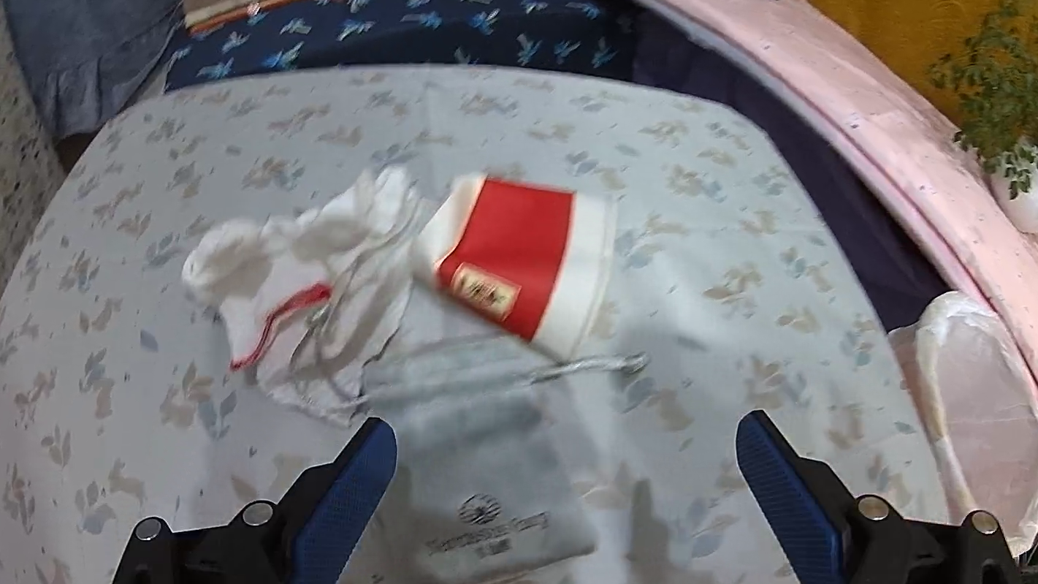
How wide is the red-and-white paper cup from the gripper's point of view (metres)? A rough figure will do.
0.08 m
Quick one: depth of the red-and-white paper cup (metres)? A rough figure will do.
0.20 m
